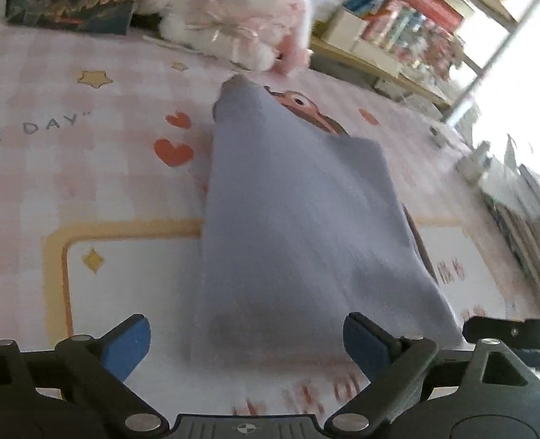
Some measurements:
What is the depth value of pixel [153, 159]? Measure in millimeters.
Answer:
270
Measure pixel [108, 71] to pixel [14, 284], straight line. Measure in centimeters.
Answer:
25.1
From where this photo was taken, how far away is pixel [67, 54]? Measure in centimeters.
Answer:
31.0
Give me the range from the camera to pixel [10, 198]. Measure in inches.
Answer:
7.5
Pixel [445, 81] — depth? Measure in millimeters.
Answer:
748
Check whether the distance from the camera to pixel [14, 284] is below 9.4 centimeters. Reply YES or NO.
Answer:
NO.
